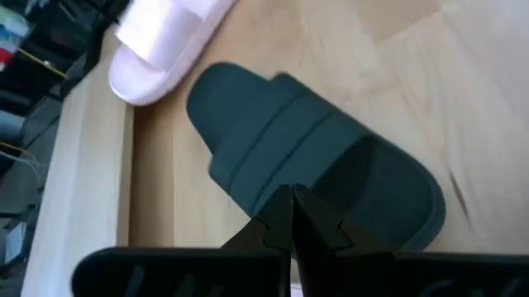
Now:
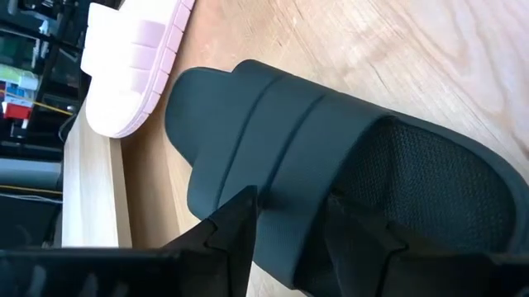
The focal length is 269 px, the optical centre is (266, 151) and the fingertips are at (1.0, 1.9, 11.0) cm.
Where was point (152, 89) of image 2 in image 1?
[177, 70]
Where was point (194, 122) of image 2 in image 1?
[217, 108]
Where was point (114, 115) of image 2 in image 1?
[137, 85]
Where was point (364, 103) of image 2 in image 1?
[358, 124]
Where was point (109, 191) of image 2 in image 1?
[116, 160]
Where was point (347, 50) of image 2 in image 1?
[352, 82]
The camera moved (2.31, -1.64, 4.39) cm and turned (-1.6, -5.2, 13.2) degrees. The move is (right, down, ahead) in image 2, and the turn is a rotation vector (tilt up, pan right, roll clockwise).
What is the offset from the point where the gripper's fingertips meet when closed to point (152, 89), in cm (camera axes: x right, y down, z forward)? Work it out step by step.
Match in image 1: (177, 70)
Lens distortion: small
Without the rotation = (177, 70) rotated by (1.6, 5.2, -13.2) degrees = (186, 84)
Shift in x = 186 - 152 = 34 px
Pixels from centre = 186 - 266 = -80 px
Depth = (focal length * move right - pixels from centre * move ahead) / shift = (269 * 2.31 - (-80) * 4.39) / 34 = (621.39 - (-351.2)) / 34 = 972.59 / 34 = 28.6 cm
Right of the camera ≈ -12.3 cm
Down from the camera ≈ -6.6 cm
From the fingertips = (right, down, depth) - fingertips = (-12.3, -6.6, 28.6) - (1.0, 1.9, 11.0) = (-13.3, -8.5, 17.6) cm
Between the fingers? no
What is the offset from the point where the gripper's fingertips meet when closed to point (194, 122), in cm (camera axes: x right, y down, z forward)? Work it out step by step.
Match in image 1: (217, 108)
Lens distortion: small
Without the rotation = (217, 108) rotated by (1.6, 5.2, -13.2) degrees = (232, 110)
Shift in x = 232 - 194 = 38 px
Pixels from centre = 232 - 266 = -34 px
Depth = (focal length * move right - pixels from centre * move ahead) / shift = (269 * 2.31 - (-34) * 4.39) / 38 = (621.39 - (-149.26)) / 38 = 770.65 / 38 = 20.3 cm
Right of the camera = (x - centre x) * depth / focal length = (194 - 266) * 20.3 / 269 = -5.4 cm
Down from the camera = (y - centre y) * depth / focal length = (122 - 151) * 20.3 / 269 = -2.2 cm
From the fingertips = (right, down, depth) - fingertips = (-5.4, -2.2, 20.3) - (1.0, 1.9, 11.0) = (-6.4, -4.1, 9.3) cm
Between the fingers? no
